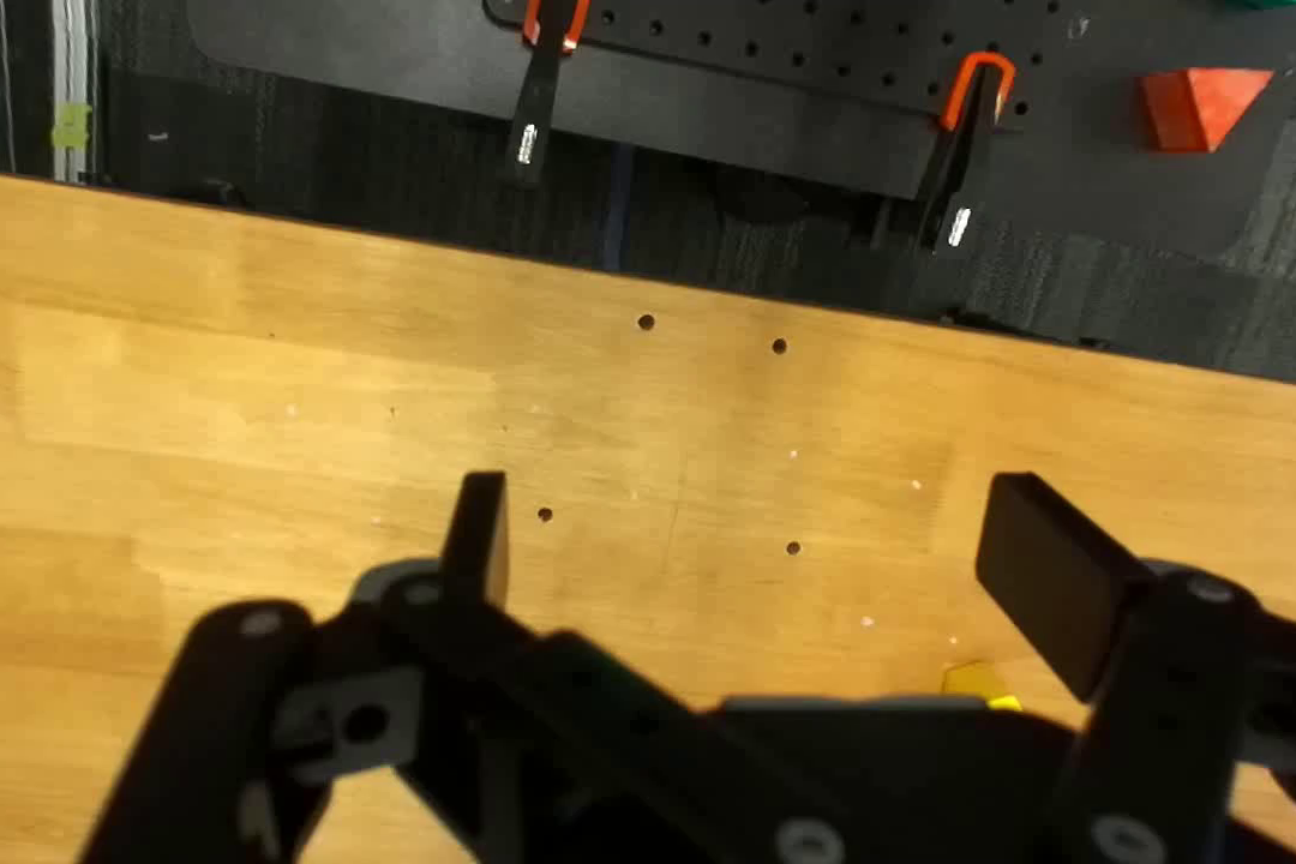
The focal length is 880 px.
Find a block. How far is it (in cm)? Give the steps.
Location: (1201, 100)
Opposite edges: (1207, 69), (1207, 151)
Span in pixels = 151 - 69 = 82 px
Real span ≈ 4.3 cm
Distance from the camera = focal length × real span / span in pixels = 880 × 4.3 / 82 = 46.1 cm
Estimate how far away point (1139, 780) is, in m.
0.074
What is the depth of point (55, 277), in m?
0.497
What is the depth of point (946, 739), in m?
0.091
